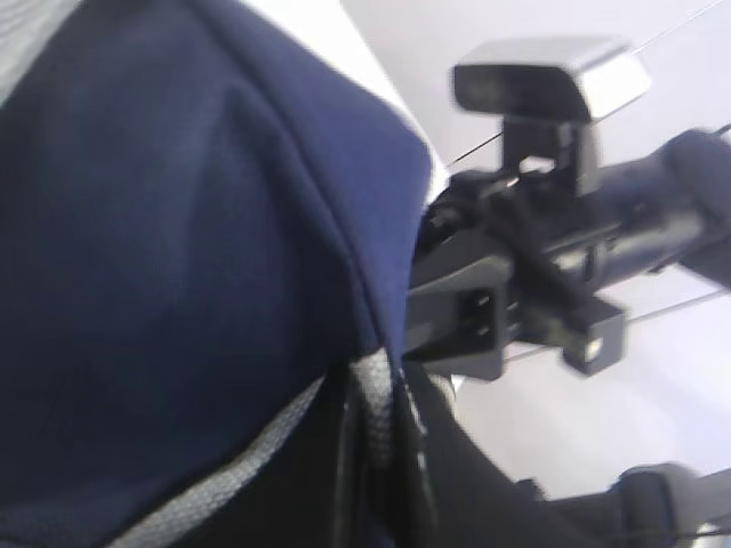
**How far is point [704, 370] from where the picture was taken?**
77.9 cm

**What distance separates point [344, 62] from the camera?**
72.4 cm

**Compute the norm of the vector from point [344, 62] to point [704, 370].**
64.0 cm

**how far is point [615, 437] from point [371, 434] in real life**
89.8 cm

